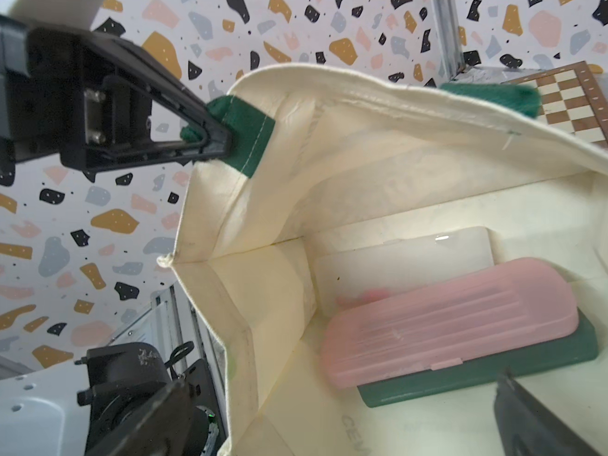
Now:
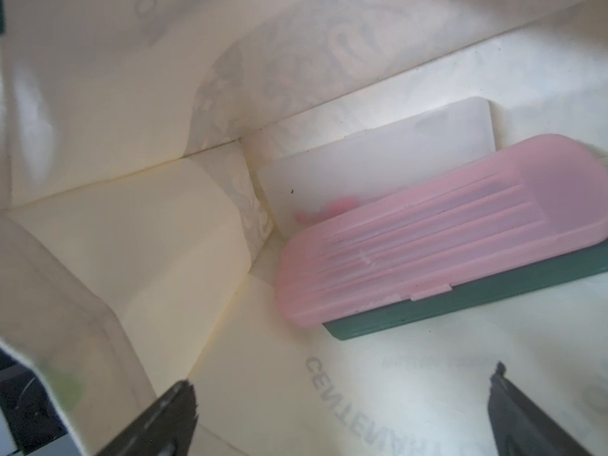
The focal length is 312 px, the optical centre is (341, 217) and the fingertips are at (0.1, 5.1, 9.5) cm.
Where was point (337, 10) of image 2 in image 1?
[393, 168]
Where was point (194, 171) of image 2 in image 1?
[278, 255]
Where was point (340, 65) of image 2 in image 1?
[388, 197]
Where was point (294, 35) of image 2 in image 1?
[363, 177]
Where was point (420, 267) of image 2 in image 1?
[438, 343]
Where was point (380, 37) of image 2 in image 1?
[417, 185]
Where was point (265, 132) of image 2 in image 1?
[322, 234]
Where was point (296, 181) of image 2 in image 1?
[342, 271]
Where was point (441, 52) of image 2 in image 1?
[455, 197]
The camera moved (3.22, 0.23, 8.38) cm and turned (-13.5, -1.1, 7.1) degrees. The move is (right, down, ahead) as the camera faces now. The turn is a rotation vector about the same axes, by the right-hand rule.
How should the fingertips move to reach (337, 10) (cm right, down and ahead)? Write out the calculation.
Same point in image 1: (393, 168)
Lens distortion: small, but non-square pixels can throw off triangulation
Estimated depth ≈ 17.7 cm
Right of the camera ≈ -0.2 cm
Down from the camera ≈ -11.0 cm
From the fingertips = (right, down, depth) − fingertips = (-0.2, -11.0, 17.7) − (0.1, 5.1, 9.5) = (-0.3, -16.1, 8.2) cm
Between the fingers? no
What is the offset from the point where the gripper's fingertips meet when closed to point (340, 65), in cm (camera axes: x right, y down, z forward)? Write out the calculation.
Same point in image 1: (388, 197)
Lens distortion: small, but non-square pixels can throw off triangulation
Estimated depth ≈ 21.1 cm
Right of the camera ≈ -0.1 cm
Down from the camera ≈ -9.6 cm
From the fingertips = (right, down, depth) − fingertips = (-0.1, -9.6, 21.1) − (0.1, 5.1, 9.5) = (-0.2, -14.7, 11.6) cm
Between the fingers? no
